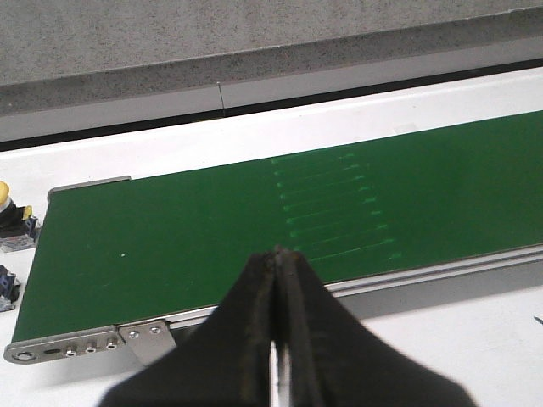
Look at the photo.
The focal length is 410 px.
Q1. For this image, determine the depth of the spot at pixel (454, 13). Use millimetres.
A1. About 532 mm.

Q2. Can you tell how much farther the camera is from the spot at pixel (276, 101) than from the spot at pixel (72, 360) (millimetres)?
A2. Around 225 mm deeper.

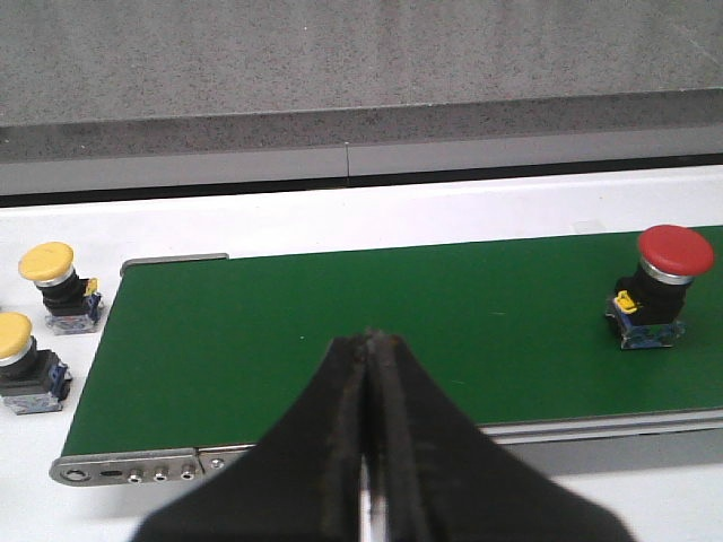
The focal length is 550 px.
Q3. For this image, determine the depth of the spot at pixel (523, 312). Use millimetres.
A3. About 371 mm.

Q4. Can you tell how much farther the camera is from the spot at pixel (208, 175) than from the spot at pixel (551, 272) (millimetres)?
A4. Around 177 mm deeper.

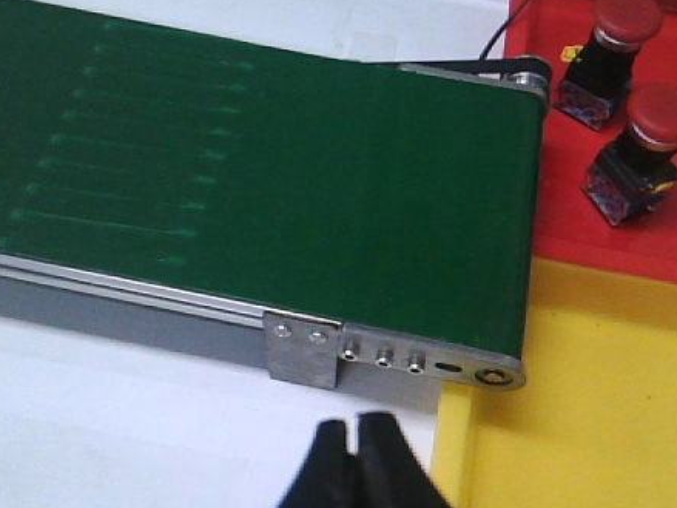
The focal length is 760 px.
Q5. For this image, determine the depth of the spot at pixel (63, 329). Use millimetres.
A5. About 389 mm.

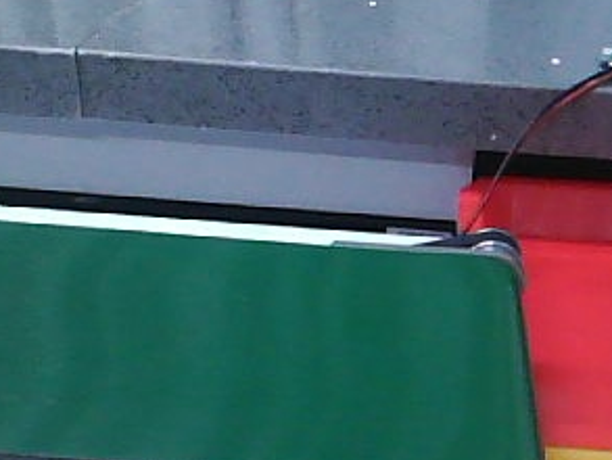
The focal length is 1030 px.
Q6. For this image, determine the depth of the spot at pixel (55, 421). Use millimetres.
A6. About 309 mm.

